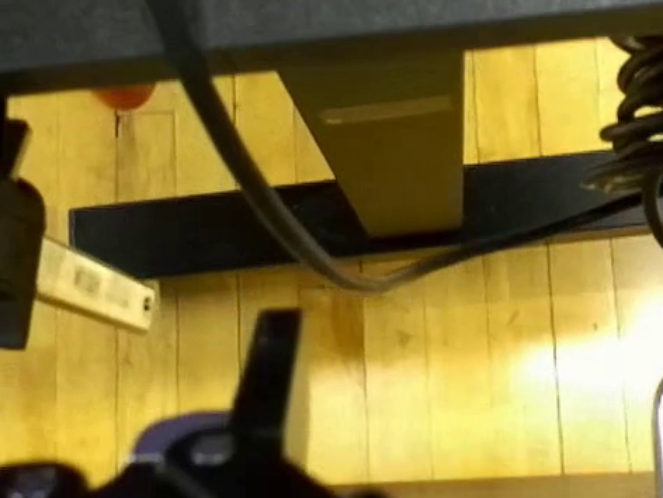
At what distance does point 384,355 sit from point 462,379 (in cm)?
7.5

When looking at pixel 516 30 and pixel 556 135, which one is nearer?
pixel 516 30

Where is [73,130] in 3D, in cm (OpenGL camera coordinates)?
(-24.4, 11.3, -99.5)

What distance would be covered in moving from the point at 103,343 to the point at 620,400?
0.49 meters

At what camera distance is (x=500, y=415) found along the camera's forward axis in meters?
0.93

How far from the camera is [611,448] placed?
2.971ft

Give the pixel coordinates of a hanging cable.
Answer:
(156, 0)

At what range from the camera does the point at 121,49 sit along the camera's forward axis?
7.07 inches

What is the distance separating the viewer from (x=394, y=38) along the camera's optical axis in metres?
0.17

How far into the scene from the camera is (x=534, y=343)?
93.1cm

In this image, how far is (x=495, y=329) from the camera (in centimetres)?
93.8

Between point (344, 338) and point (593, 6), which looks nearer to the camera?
point (593, 6)

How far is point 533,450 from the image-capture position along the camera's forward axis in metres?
0.92

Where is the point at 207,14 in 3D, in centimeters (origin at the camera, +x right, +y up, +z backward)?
(-2.1, 4.0, -17.6)

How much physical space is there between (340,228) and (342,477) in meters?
0.23

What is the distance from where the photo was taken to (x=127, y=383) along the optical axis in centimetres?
99.3

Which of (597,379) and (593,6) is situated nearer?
(593,6)

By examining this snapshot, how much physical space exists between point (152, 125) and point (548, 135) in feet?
1.22
